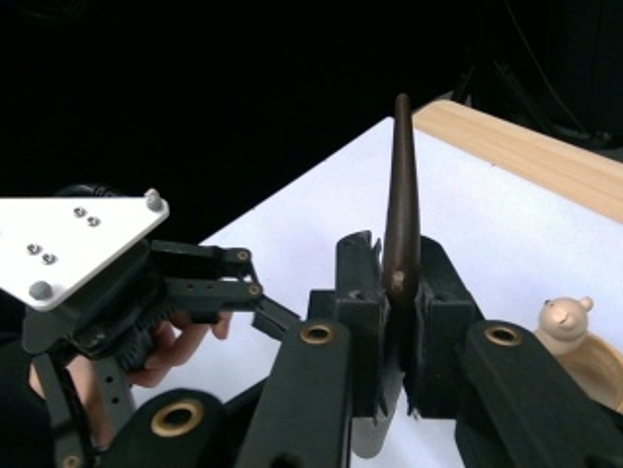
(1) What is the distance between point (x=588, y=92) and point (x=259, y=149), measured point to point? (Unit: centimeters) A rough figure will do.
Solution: About 101 centimeters
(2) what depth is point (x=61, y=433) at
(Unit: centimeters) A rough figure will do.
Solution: About 18 centimeters
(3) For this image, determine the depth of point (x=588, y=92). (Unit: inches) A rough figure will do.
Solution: About 49 inches
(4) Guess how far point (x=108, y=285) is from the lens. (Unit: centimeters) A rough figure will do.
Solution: About 21 centimeters
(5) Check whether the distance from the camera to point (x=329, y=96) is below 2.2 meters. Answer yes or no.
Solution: Yes
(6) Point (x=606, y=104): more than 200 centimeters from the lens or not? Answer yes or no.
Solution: No
